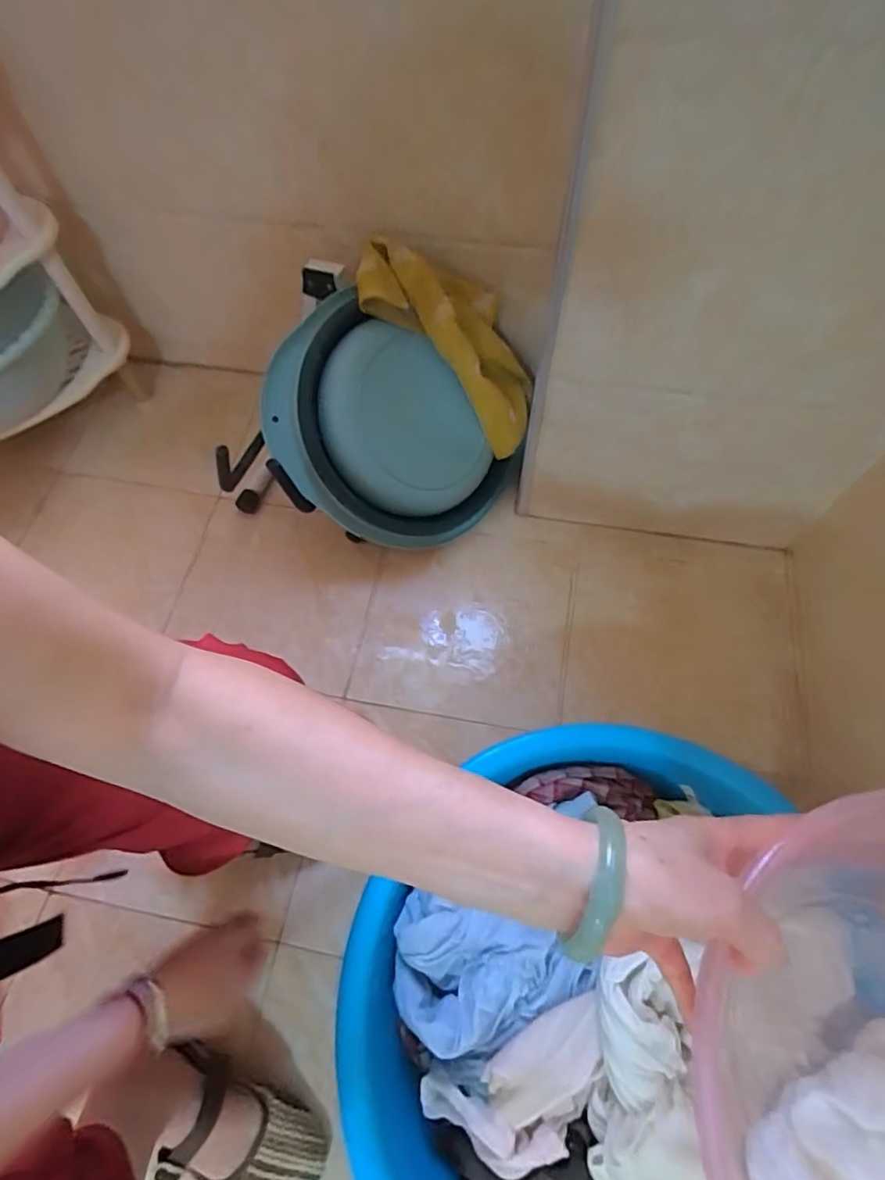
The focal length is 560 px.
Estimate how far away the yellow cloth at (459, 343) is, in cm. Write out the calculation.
Edge pixels: (367, 242), (528, 421)
Real size: about 33.2 cm
Size in the image = sqrt((528 - 367)^2 + (421 - 242)^2) = 241 px
Depth = focal length * real size / size in the image = 560 * 33.2 / 241 = 77.1 cm
